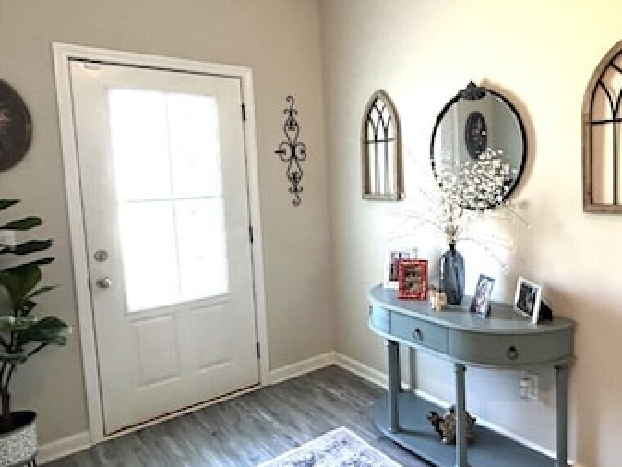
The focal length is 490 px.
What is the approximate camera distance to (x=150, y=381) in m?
3.07

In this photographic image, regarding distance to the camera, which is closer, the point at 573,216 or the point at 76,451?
the point at 573,216

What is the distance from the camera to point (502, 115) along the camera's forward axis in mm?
2180

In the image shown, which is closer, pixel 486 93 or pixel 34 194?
pixel 486 93

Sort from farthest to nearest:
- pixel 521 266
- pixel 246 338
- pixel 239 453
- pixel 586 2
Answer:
pixel 246 338 > pixel 239 453 > pixel 521 266 > pixel 586 2

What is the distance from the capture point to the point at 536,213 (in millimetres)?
2100

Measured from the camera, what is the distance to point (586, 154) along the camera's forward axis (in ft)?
6.01

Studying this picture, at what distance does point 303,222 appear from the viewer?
3.49 meters

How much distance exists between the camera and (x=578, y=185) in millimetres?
1899

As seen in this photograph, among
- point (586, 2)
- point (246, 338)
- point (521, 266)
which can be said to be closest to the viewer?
point (586, 2)

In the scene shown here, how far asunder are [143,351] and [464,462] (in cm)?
187

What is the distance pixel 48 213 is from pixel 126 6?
1.16 m

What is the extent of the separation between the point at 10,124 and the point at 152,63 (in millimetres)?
732

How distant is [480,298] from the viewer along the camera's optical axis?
2226 mm

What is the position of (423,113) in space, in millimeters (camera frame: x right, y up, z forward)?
(645, 676, 2662)

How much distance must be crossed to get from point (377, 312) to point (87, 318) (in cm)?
152

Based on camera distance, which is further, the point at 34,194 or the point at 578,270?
the point at 34,194

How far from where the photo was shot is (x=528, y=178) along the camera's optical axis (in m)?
2.12

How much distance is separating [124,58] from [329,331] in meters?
2.17

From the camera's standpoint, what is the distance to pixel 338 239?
353 cm

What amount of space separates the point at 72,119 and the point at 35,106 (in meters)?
0.16

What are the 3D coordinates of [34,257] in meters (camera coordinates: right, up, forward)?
(-1.33, -0.11, 2.78)

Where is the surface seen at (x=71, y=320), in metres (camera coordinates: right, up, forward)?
(-1.19, -0.44, 2.85)
